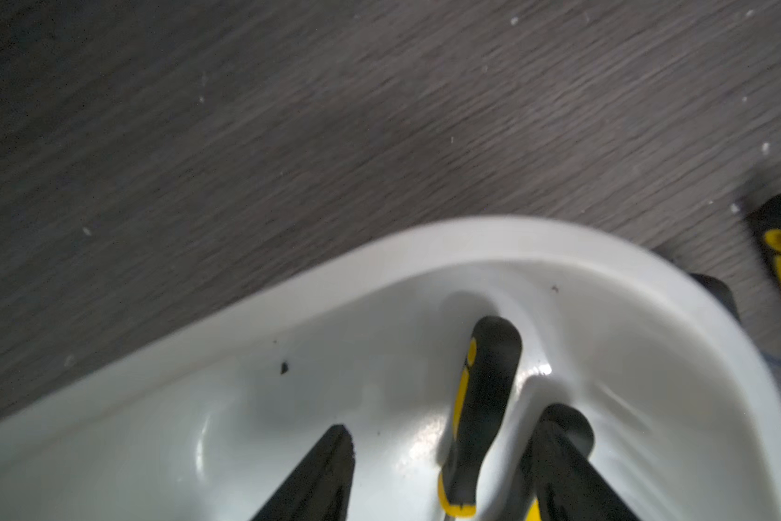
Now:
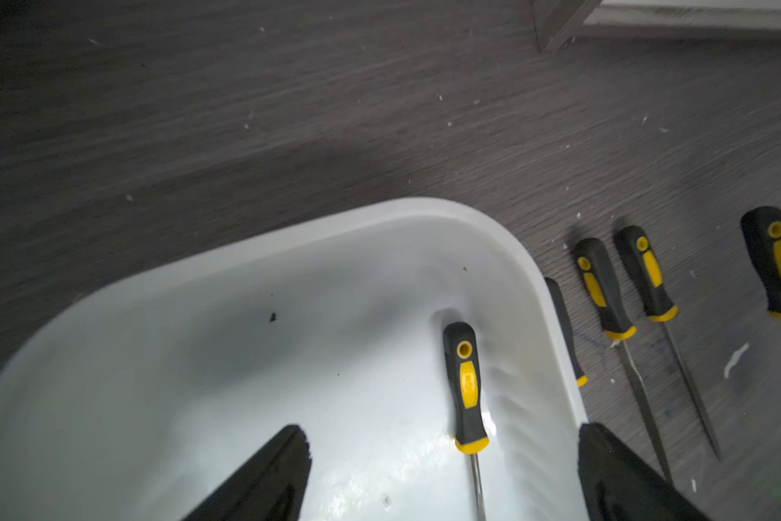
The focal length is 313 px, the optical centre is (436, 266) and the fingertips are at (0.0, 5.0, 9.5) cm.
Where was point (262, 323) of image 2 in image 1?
[273, 376]
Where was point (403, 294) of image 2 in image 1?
[460, 327]
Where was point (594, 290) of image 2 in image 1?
out of view
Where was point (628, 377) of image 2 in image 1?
out of view
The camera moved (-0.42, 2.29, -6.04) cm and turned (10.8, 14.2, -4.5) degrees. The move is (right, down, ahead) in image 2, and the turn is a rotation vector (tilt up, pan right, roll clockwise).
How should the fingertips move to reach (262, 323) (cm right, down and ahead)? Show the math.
Same point in image 1: (273, 376)
Lens distortion: small
Corrected for the turn = (273, 376) rotated by (-10.8, -14.2, 4.5) degrees = (118, 458)
Shift in x = 118 - 262 = -144 px
Pixels from centre = 118 - 436 = -318 px
Depth = (focal length × move right - pixels from centre × move ahead) / shift = (313 × (-0.42) - (-318) × (-6.04)) / (-144) = (-131.46 - 1920.72) / (-144) = -2052.18 / (-144) = 14.3 cm
Right of the camera ≈ -8.0 cm
Down from the camera ≈ 2.4 cm
Offset = (right, down, depth) - fingertips = (-8.0, 2.4, 14.3) - (0.0, 5.0, 9.5) = (-8.0, -2.6, 4.8) cm
Would the fingertips close on that exact spot? no
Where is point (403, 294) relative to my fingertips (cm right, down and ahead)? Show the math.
Same point in image 1: (460, 327)
Lens distortion: small
Corrected for the turn = (460, 327) rotated by (-10.8, -14.2, 4.5) degrees = (373, 392)
Shift in y = 392 - 294 = 98 px
Pixels from centre = 392 - 266 = 126 px
Depth = (focal length × move down - pixels from centre × move ahead) / shift = (313 × 2.29 - 126 × (-6.04)) / 98 = (716.77 - (-761.04)) / 98 = 1477.81 / 98 = 15.1 cm
Right of the camera ≈ -1.6 cm
Down from the camera ≈ 1.2 cm
Offset = (right, down, depth) - fingertips = (-1.6, 1.2, 15.1) - (0.0, 5.0, 9.5) = (-1.6, -3.8, 5.6) cm
Would the fingertips close on that exact spot? no
